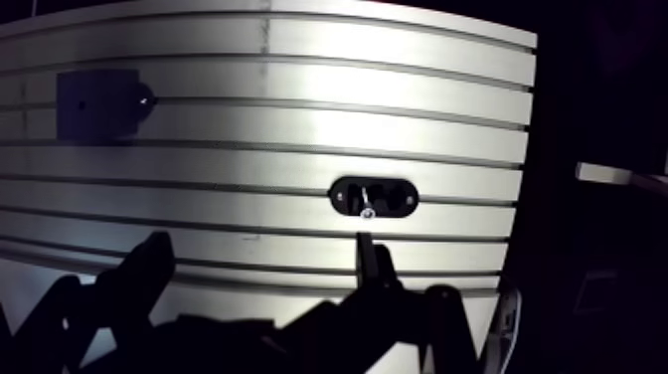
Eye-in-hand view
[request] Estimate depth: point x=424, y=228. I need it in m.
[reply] 0.458 m or so.
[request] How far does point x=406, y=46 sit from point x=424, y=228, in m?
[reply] 0.218 m
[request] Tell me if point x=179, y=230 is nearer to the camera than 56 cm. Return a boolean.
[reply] True
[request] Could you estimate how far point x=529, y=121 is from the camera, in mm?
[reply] It's 430 mm away.
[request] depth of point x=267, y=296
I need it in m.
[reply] I'd say 0.464 m.
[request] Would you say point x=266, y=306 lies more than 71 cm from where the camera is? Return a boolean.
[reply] False
